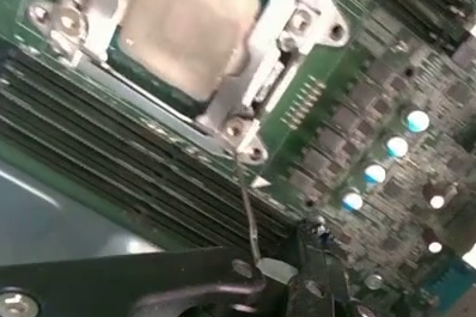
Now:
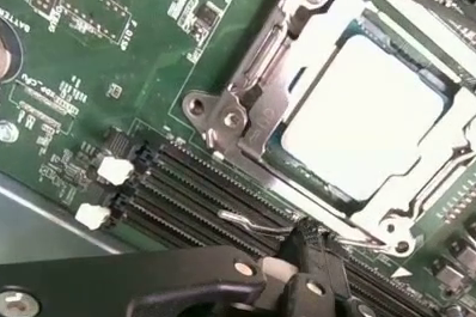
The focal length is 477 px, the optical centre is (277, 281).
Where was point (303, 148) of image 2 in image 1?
[141, 51]
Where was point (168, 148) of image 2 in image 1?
[18, 56]
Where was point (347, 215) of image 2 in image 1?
[193, 120]
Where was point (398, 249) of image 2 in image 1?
[253, 157]
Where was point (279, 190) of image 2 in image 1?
[130, 98]
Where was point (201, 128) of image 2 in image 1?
[49, 36]
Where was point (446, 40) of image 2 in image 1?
out of view
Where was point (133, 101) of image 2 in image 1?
out of view
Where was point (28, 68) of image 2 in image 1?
out of view
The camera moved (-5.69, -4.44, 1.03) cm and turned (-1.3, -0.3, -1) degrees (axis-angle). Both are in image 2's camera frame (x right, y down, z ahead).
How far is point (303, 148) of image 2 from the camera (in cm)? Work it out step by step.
Same point in image 1: (141, 51)
Lens distortion: small
With the camera's turn undone = (141, 51) rotated by (1.3, 0.3, 1) degrees = (146, 36)
Shift in x = 146 - 303 = -157 px
Pixels from centre = 146 - 277 = -131 px
Depth = (focal length * move right - pixels from centre * move ahead) / shift = (477 * (-5.69) - (-131) * 1.03) / (-157) = (-2714.13 - (-134.93)) / (-157) = -2579.2 / (-157) = 16.4 cm
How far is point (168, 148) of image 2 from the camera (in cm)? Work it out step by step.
Same point in image 1: (18, 56)
Lens distortion: small
With the camera's turn undone = (18, 56) rotated by (1.3, 0.3, 1) degrees = (22, 39)
Shift in x = 22 - 168 = -146 px
Pixels from centre = 22 - 277 = -255 px
Depth = (focal length * move right - pixels from centre * move ahead) / shift = (477 * (-5.69) - (-255) * 1.03) / (-146) = (-2714.13 - (-262.65)) / (-146) = -2451.48 / (-146) = 16.8 cm
